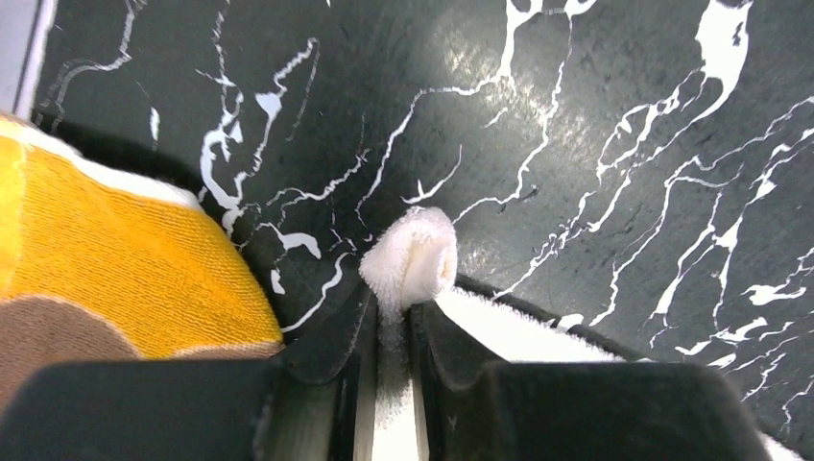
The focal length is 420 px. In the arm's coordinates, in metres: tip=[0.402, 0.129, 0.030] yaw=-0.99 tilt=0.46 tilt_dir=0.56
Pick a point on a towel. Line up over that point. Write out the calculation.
Towel: at (408, 269)
Spot straight below the gripper: (394, 286)
Error right in the picture ≈ 0.005 m
Error up in the picture ≈ 0.015 m
Picture right, in the arm's axes = (cos(yaw), sin(yaw)) = (cos(-0.99), sin(-0.99)) = (0.549, -0.836)
Picture up, in the arm's axes = (-sin(yaw), cos(yaw)) = (0.836, 0.549)
Move = error right * picture right + error up * picture up = 0.005 * (0.549, -0.836) + 0.015 * (0.836, 0.549) = (0.015, 0.004) m
Goal = tip + move = (0.402, 0.129) + (0.015, 0.004) = (0.417, 0.133) m
Distance to move = sqrt(0.015^2 + 0.004^2) = 0.016 m
Lined up already (within 0.02 m)? 0.016 < 0.02, so yes
